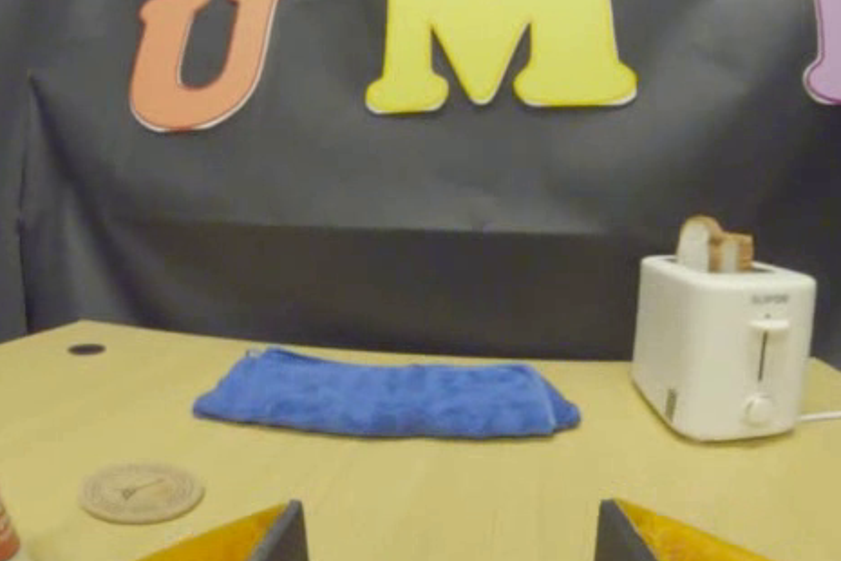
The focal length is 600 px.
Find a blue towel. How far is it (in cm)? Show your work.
Pixel: (297, 391)
Edge pixels: (217, 385), (578, 409)
Size in the image = √((578 − 217)² + (409 − 385)²) = 362 px
True size ≈ 35.5 cm
Depth = focal length × true size ÷ size in the image = 600 × 35.5 ÷ 362 = 58.8 cm
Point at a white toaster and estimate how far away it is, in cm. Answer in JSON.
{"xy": [722, 319], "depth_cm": 46.2}
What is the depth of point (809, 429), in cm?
49.7
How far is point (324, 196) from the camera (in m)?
0.852
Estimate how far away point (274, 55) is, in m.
0.872
